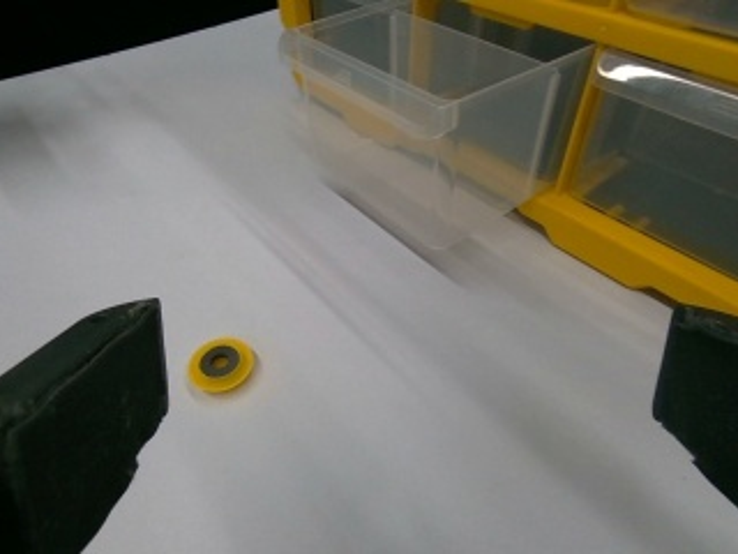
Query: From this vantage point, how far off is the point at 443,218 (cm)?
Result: 23.7 cm
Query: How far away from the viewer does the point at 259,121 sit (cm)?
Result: 40.5 cm
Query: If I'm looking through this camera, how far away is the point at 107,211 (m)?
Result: 0.322 m
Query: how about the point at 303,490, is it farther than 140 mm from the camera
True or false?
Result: True
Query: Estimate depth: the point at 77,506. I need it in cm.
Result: 6.6 cm
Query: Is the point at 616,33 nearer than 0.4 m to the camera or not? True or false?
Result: True
